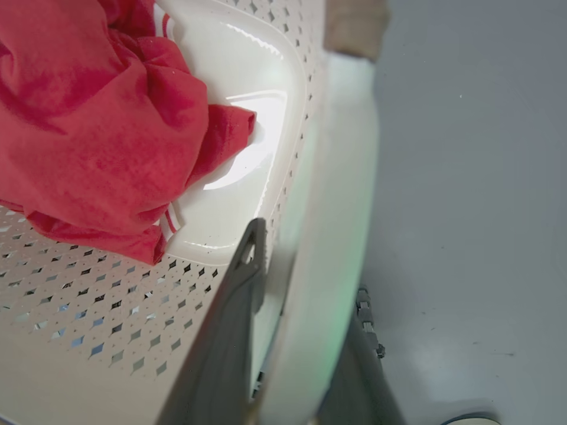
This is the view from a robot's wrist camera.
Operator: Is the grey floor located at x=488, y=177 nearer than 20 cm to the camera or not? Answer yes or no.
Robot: no
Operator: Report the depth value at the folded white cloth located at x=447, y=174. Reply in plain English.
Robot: I can't find the folded white cloth in this picture.
